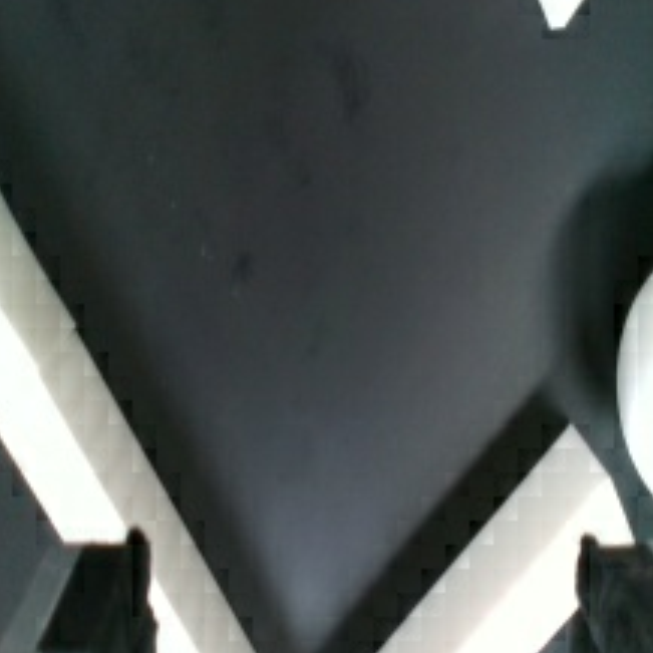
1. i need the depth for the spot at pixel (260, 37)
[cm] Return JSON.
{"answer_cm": 18.2}
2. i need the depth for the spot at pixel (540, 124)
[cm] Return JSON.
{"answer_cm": 19.0}
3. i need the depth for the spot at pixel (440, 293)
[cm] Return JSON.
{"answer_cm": 20.1}
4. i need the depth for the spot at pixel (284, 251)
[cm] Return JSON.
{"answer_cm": 19.5}
